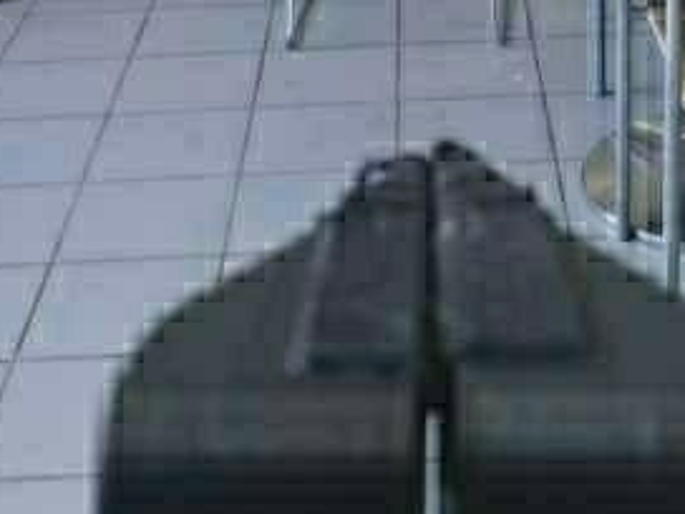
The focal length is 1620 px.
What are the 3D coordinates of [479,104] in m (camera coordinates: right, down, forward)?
(0.236, -0.263, 2.807)

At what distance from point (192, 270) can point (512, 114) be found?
2.184 feet

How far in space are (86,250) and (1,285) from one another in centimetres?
14.1

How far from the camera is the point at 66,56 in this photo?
3156 millimetres

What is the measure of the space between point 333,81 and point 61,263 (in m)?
0.688

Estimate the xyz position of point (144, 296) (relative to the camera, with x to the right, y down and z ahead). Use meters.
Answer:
(-0.280, 0.054, 2.373)

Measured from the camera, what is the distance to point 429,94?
285.9 cm

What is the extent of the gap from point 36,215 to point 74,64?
0.589 m

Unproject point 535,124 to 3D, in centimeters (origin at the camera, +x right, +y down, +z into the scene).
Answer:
(32.3, -22.2, 272.5)

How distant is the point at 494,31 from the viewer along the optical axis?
3.048 meters

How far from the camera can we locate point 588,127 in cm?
269.7

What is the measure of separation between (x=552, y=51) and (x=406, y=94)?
30.6 cm

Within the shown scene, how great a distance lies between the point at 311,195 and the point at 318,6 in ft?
2.594

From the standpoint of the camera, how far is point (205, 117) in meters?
2.869

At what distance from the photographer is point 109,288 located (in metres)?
2.408

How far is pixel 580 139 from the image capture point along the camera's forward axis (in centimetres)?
266.0

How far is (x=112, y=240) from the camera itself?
252.7cm

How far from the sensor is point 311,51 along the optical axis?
307.5 cm
